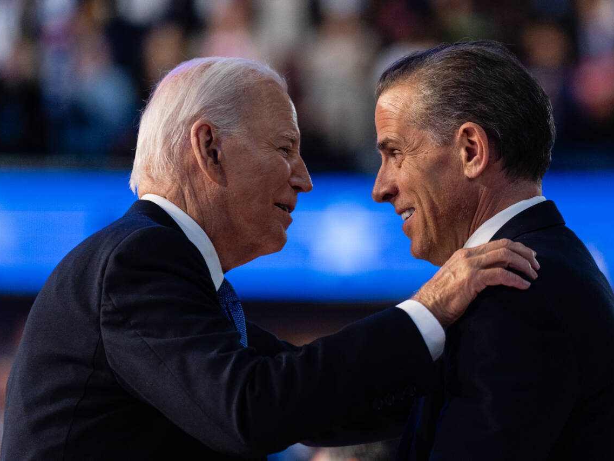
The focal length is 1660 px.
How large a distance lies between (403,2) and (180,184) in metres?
11.4

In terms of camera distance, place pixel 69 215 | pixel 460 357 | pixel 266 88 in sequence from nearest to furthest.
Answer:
pixel 460 357 → pixel 266 88 → pixel 69 215

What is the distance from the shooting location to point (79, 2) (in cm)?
1605

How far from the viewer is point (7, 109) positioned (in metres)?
15.1

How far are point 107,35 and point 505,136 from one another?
39.3 ft

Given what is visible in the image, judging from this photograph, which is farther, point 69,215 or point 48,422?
point 69,215

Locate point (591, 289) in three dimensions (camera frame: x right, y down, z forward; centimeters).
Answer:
(67, 14, 392)

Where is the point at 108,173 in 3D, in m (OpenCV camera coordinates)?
(-1.64, -0.47, 13.71)

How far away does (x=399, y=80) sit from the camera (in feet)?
15.3

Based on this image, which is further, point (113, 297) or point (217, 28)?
point (217, 28)

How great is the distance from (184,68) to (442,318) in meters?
1.40

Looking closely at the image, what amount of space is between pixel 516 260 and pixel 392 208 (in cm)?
997

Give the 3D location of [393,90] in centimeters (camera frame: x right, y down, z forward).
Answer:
(25, -40, 468)

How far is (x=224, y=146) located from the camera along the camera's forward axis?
4756 millimetres

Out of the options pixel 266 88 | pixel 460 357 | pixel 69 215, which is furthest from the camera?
pixel 69 215

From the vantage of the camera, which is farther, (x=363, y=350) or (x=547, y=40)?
(x=547, y=40)

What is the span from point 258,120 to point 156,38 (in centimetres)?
1114

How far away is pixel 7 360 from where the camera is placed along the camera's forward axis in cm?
1383

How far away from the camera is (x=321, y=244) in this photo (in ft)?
44.6

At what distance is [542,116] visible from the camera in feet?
14.4

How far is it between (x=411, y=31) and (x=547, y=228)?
11.7 metres

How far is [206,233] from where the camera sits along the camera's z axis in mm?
4717

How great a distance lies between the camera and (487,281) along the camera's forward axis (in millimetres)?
3747
